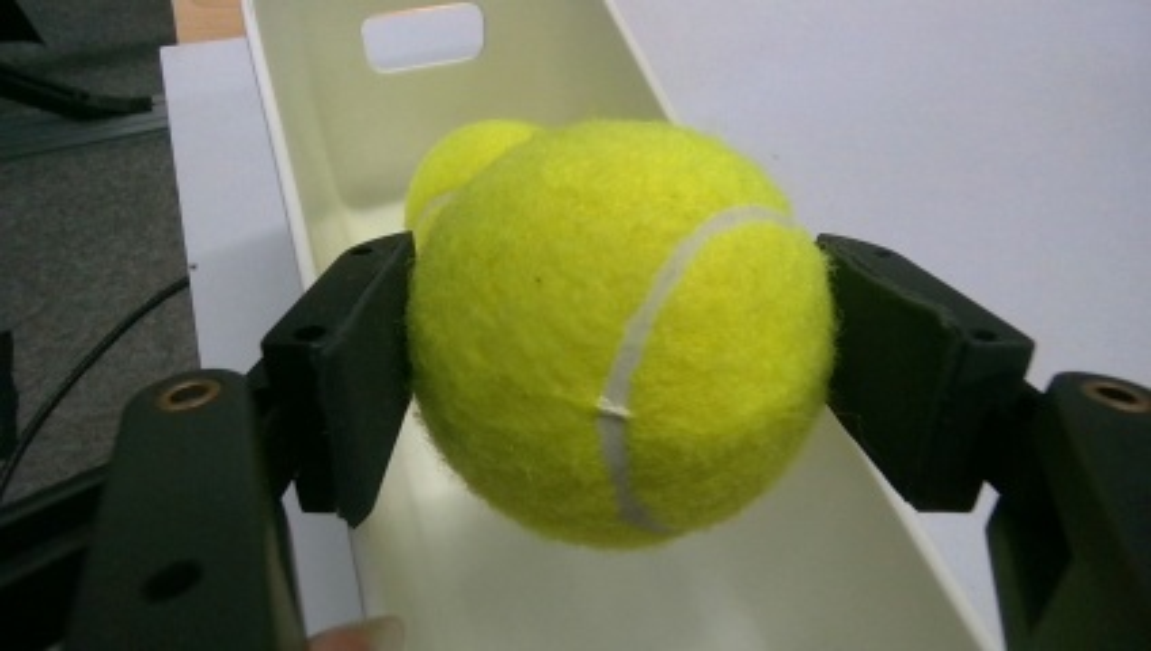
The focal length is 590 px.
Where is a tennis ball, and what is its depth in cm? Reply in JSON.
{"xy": [620, 326], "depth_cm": 7.5}
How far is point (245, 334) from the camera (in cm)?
21.7
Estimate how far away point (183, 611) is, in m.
0.046
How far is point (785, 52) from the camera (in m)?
0.311
